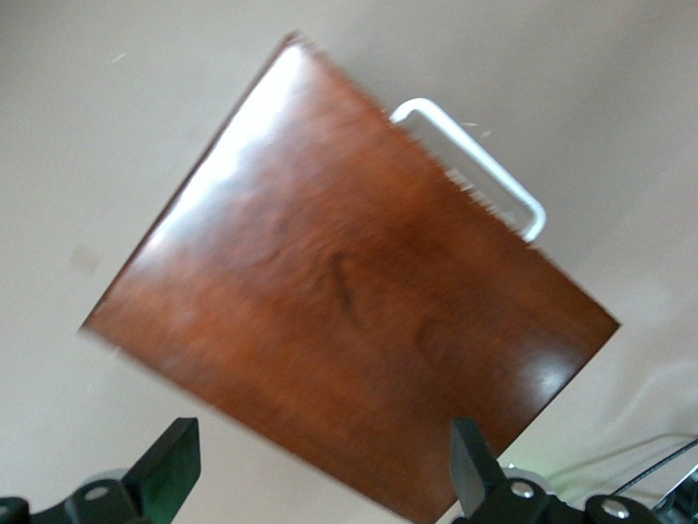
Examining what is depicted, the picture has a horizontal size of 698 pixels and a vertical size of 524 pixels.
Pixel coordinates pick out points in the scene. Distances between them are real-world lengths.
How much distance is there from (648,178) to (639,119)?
0.075 metres

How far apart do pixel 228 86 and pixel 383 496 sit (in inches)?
17.38

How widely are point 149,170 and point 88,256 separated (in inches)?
4.97

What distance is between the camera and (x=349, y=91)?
0.286m

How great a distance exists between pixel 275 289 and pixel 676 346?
60.8cm

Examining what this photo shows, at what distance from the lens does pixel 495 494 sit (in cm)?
10.3

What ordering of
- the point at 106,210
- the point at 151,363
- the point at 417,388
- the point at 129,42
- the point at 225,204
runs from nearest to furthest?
the point at 225,204, the point at 151,363, the point at 417,388, the point at 129,42, the point at 106,210

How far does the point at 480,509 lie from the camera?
96 millimetres

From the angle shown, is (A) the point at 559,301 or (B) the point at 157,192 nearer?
(A) the point at 559,301

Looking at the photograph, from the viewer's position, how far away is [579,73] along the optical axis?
0.500 meters

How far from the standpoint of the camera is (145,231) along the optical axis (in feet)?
1.638

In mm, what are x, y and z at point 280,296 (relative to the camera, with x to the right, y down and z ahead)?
(-50, 25, 315)

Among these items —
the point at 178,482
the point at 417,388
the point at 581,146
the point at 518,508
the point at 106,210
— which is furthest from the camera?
the point at 581,146

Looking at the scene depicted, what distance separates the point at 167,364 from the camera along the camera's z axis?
1.052 feet

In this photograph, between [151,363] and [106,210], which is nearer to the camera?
[151,363]

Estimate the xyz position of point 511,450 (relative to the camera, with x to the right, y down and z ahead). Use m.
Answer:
(0.239, 0.279, 0.622)

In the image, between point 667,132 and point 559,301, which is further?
point 667,132

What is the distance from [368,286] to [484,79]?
319mm

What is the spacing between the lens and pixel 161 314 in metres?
0.311

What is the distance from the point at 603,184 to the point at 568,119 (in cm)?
9.7

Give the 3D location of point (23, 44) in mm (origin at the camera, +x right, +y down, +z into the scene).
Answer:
(-333, -222, 441)

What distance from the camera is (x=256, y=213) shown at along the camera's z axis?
299 mm

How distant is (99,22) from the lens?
1.453 feet
